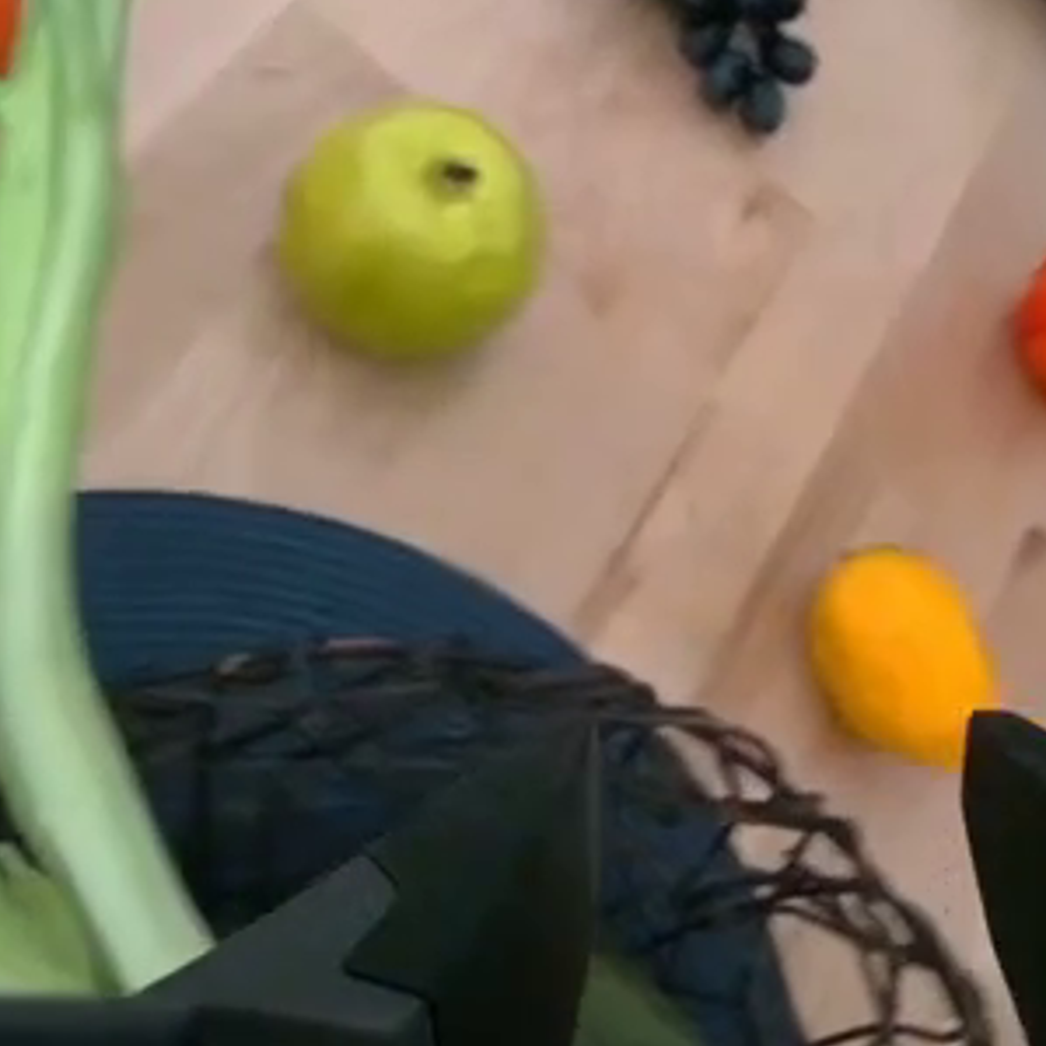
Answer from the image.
[request] If a crop box centered on the lemon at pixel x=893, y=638 were slid until it was centered on the yellow-green round fruit at pixel x=411, y=243, would it slide right or left?
(A) right (B) left
[reply] B
[request] The lemon sits toward which compass direction, west or east, if this photo was taken with the camera level and looking north?
(A) east (B) west
[reply] A
[request] If the items were numbered upward starting from the bottom of the picture, which of the lemon or the yellow-green round fruit at pixel x=411, y=243 gets the smaller number?
(A) the yellow-green round fruit (B) the lemon
[reply] B
